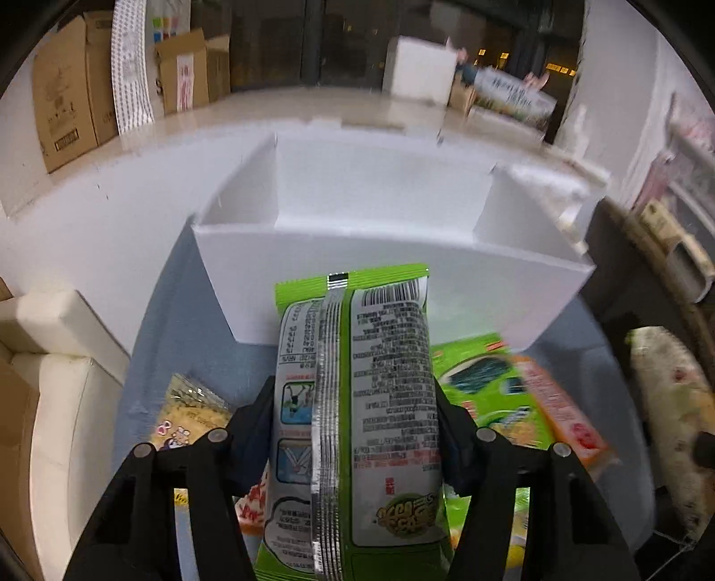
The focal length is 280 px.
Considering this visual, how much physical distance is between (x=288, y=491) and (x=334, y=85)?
0.945 m

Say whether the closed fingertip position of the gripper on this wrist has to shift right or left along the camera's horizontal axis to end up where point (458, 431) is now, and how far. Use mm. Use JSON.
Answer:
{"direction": "right", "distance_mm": 34}

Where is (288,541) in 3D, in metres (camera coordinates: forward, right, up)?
(0.067, -0.022, -0.080)

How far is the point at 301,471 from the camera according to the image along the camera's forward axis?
0.082 metres

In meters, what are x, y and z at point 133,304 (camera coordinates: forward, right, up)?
(0.471, -0.489, 0.012)

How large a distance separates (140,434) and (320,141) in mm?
347

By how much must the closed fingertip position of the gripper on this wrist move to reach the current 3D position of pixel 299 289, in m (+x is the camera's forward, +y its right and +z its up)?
(0.004, -0.026, 0.045)

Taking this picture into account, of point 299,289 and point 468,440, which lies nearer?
point 468,440

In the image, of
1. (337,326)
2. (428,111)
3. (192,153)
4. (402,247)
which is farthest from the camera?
(428,111)

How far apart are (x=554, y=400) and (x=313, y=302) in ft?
0.605

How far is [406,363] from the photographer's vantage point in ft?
0.325

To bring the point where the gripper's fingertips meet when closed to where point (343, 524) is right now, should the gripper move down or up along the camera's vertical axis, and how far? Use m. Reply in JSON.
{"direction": "down", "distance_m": 0.035}

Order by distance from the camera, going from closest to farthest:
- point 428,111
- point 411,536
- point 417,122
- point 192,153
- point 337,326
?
point 411,536 < point 337,326 < point 192,153 < point 417,122 < point 428,111

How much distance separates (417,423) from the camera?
8.5 cm

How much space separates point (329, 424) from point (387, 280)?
0.232 ft

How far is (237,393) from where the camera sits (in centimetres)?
19.6

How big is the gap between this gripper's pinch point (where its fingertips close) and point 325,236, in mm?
75

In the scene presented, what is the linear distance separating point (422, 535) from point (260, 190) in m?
0.293

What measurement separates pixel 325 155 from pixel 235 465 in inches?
12.44

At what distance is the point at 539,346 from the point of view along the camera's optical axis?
250mm

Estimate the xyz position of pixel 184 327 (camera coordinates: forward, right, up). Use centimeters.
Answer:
(22.8, -16.1, -1.7)

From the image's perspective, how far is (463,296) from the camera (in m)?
0.176

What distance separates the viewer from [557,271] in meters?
0.153

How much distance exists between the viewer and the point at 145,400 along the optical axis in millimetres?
177

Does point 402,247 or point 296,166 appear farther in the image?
point 296,166

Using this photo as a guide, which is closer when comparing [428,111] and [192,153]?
[192,153]

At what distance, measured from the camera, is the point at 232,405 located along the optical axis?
0.622ft
